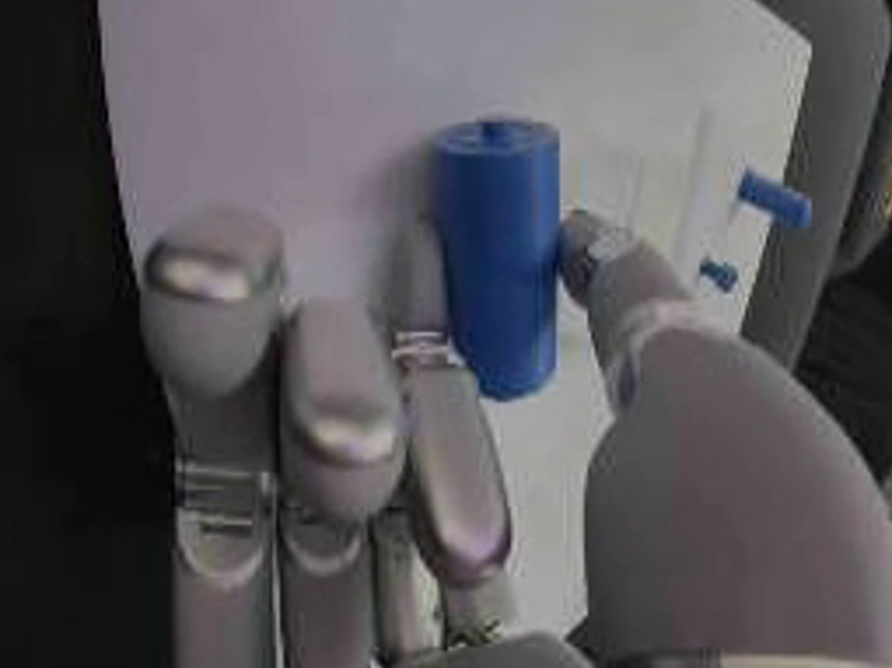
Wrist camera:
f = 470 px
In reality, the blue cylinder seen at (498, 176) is 0.029 m wide.
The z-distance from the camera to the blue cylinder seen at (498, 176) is 0.108 m.
